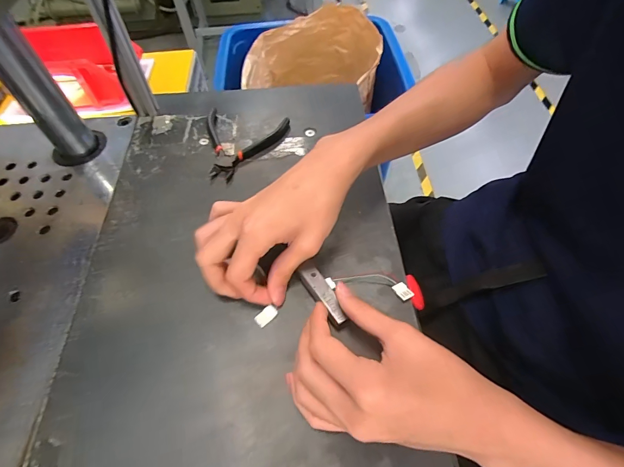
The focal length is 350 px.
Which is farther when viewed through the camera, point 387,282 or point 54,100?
point 54,100

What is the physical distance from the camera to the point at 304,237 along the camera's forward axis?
284 mm

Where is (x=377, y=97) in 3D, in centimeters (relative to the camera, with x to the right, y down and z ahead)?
(16.6, -34.6, 88.4)

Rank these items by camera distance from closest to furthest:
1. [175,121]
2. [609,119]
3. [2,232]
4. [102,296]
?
[609,119] → [102,296] → [2,232] → [175,121]

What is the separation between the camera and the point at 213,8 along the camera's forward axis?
239.7 cm

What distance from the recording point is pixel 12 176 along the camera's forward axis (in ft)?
1.332

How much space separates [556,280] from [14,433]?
49.3 centimetres

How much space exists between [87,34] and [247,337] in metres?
0.583

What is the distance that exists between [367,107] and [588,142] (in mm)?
627

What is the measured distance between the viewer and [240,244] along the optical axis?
265 millimetres

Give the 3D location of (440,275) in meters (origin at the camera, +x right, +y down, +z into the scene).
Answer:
(0.181, 0.059, 0.489)

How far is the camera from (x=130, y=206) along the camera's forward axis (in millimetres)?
374

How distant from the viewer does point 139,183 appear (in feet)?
1.286

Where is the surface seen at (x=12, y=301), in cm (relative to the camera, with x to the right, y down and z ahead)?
(-27.2, 6.2, 31.6)

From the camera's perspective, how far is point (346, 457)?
24.6 centimetres

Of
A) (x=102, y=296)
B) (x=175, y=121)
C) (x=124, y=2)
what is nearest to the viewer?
(x=102, y=296)

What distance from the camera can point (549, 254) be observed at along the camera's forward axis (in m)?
0.365

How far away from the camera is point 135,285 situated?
319mm

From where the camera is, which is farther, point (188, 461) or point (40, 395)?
point (40, 395)

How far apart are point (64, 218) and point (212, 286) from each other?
201mm

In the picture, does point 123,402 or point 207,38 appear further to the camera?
point 207,38

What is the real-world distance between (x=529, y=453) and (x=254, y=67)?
2.917 ft

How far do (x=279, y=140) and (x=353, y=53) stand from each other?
715mm
